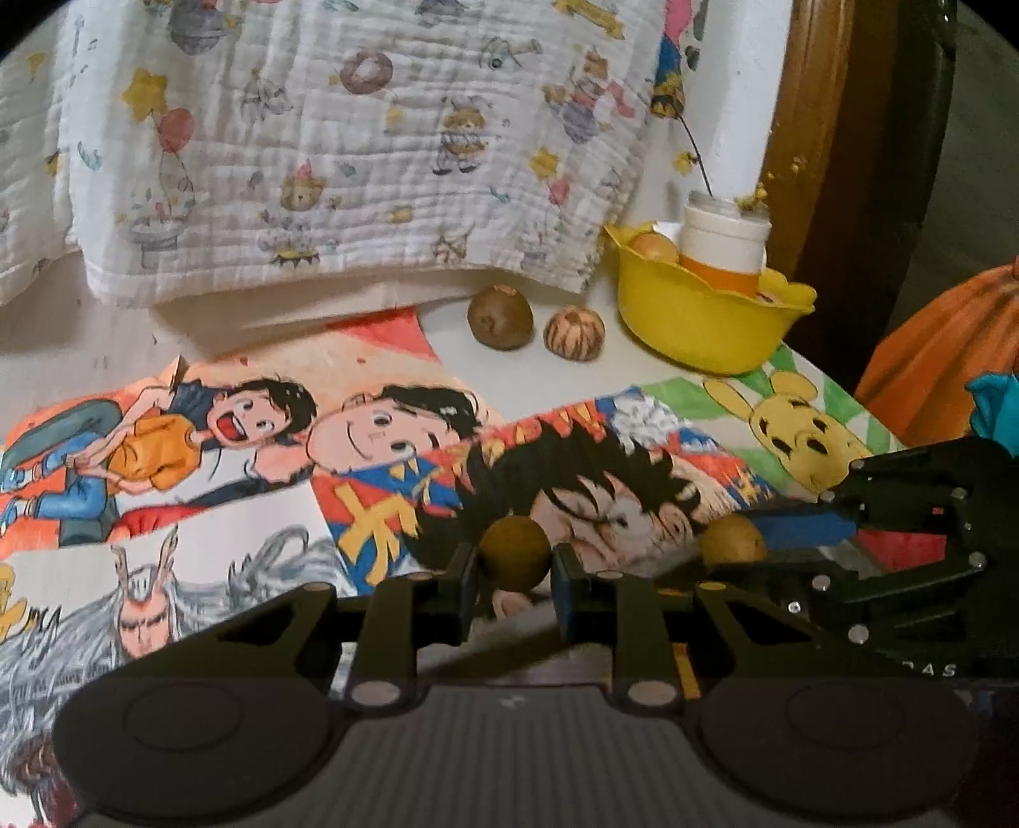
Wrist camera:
What gripper opening do I need for the striped fruit seen at (573, 333)? Round it. Tell me briefly.
Somewhere near 5 cm.
Quick one: the yellow bowl or the small round brown fruit seen at (515, 553), which is farther out from the camera? Tell me briefly.
That's the yellow bowl.
Which one is more distant from the lens: the printed cloth or the striped fruit seen at (573, 333)? Tell me briefly.
The striped fruit is deeper.
